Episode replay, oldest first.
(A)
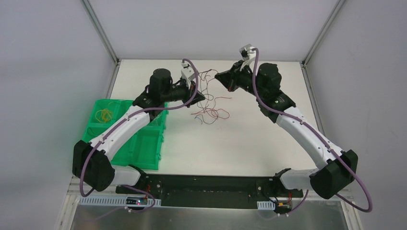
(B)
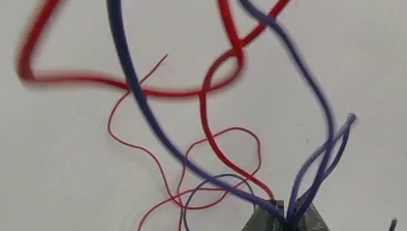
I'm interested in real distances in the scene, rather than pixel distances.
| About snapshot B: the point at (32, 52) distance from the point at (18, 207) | 14 centimetres |
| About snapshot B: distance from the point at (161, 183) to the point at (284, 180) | 11 centimetres |
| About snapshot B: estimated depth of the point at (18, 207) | 39 centimetres |
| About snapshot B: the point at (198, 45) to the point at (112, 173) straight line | 15 centimetres |
